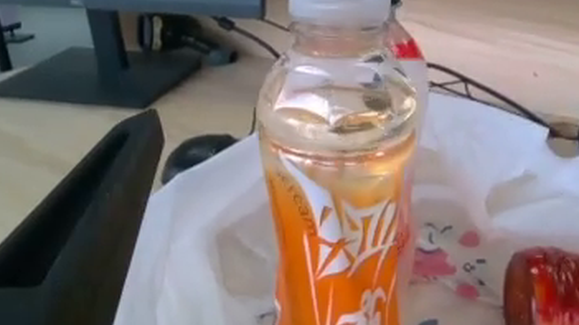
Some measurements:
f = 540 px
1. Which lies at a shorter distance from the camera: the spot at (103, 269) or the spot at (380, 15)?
The spot at (103, 269).
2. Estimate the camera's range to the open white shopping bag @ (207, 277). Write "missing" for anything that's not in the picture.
387 mm.
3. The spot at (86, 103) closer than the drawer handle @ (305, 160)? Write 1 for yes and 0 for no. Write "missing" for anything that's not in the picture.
missing
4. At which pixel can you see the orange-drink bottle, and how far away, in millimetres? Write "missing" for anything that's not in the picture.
(338, 230), 234 mm
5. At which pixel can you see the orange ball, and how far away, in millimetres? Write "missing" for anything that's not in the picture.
missing
